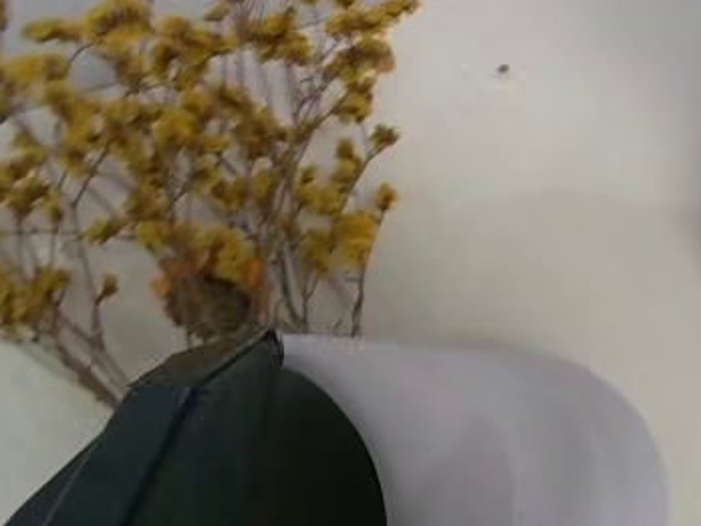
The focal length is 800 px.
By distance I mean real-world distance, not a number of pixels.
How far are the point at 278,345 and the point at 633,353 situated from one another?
0.212 m

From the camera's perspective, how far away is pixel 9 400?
0.258 m

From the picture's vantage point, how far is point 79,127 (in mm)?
229

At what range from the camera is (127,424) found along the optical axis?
0.247 feet

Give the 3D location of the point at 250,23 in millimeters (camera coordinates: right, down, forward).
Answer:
(-28, -69, 236)

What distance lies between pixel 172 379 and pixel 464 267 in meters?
0.220

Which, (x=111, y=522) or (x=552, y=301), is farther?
(x=552, y=301)

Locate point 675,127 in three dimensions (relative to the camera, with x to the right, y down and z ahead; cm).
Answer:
(14.4, -6.0, 33.8)

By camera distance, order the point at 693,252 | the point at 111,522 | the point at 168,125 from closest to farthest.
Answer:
1. the point at 111,522
2. the point at 168,125
3. the point at 693,252

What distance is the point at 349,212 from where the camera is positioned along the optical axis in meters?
0.292

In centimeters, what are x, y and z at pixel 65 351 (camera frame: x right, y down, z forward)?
(-8.4, 2.7, 24.8)

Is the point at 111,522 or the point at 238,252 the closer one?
the point at 111,522

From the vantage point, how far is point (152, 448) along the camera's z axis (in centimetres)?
7.1

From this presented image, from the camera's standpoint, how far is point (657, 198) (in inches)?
12.56

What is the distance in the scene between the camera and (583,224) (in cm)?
31.1

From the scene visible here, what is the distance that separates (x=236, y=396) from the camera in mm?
88

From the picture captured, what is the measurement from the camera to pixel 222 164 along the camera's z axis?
0.245 meters

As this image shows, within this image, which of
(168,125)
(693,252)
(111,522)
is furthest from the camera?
(693,252)

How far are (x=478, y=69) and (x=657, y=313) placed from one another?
0.435 ft

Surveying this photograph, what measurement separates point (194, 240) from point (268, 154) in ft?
0.113

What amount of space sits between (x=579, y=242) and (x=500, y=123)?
6.3 centimetres

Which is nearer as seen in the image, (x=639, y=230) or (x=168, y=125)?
(x=168, y=125)

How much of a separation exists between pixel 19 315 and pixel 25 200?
0.033 m
